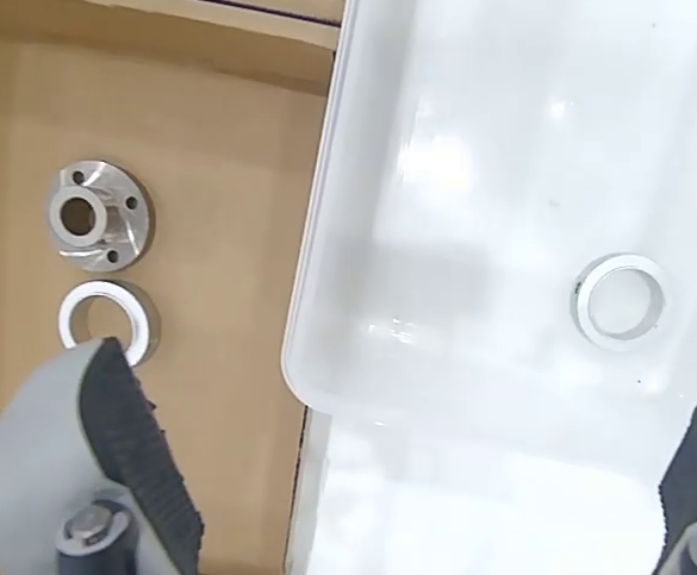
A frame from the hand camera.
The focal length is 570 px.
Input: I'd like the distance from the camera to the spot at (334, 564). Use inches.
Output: Close to 12.6 in.
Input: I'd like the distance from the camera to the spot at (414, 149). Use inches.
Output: Close to 11.5 in.
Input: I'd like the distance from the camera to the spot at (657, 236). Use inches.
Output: Close to 11.0 in.
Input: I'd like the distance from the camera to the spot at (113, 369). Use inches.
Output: Close to 4.1 in.
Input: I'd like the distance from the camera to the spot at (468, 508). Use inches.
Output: Close to 12.1 in.
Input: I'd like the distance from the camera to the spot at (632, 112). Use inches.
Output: Close to 10.9 in.
